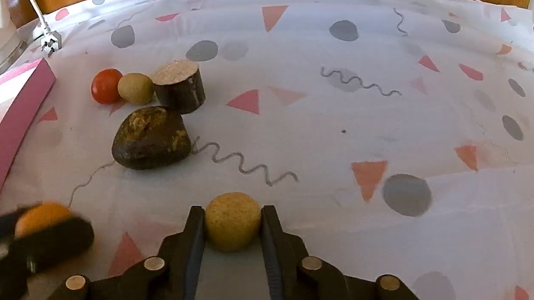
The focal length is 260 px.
Comparing the tan round fruit and the patterned cloth, the more distant object is the patterned cloth.
The physical width of the tan round fruit comes out to 2 cm.
The 3D distance between the patterned cloth at (387, 123) and the tan round fruit at (233, 226) comes to 12 cm.
